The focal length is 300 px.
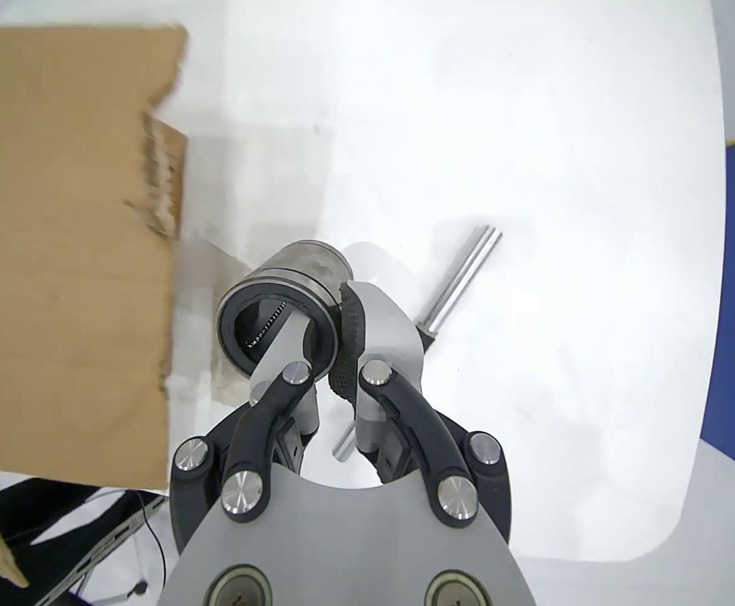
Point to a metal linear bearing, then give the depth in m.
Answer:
(285, 291), 0.112 m

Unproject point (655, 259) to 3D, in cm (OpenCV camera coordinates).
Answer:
(20.9, -3.1, 20.4)

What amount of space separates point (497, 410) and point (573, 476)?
3.26 inches

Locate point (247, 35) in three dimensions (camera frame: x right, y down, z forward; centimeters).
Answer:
(-10.5, -23.1, 23.4)

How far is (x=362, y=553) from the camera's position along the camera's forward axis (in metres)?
0.051

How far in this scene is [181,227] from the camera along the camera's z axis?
0.267 m

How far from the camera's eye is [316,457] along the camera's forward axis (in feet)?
0.886

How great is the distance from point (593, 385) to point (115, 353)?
0.308 metres

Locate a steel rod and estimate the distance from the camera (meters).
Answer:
[461,279], 0.216 meters

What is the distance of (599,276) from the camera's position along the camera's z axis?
0.212m

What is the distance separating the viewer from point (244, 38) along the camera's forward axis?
0.235 metres

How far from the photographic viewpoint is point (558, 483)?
0.235 m

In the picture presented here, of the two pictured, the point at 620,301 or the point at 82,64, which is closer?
the point at 82,64

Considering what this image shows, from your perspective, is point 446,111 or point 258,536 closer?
point 258,536

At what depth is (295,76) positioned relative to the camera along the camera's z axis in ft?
0.761

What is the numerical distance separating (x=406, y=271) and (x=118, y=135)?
0.611ft

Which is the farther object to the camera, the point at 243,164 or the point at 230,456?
the point at 243,164

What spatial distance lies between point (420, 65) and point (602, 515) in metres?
0.388

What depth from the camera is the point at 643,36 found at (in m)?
0.184
